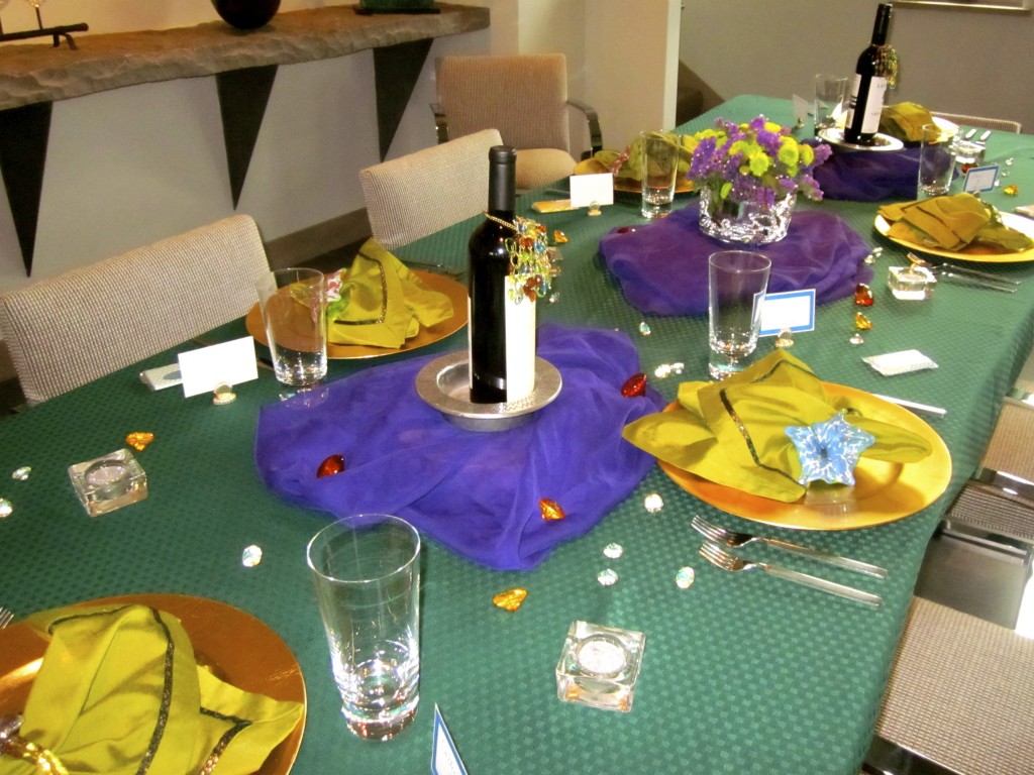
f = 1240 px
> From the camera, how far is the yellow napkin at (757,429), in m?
1.286
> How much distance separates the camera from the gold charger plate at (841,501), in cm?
126.7
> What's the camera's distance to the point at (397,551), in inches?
43.4
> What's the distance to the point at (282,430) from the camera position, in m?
1.355
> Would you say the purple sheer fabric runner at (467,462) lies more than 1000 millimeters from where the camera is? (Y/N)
Y
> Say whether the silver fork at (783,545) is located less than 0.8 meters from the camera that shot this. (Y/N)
N
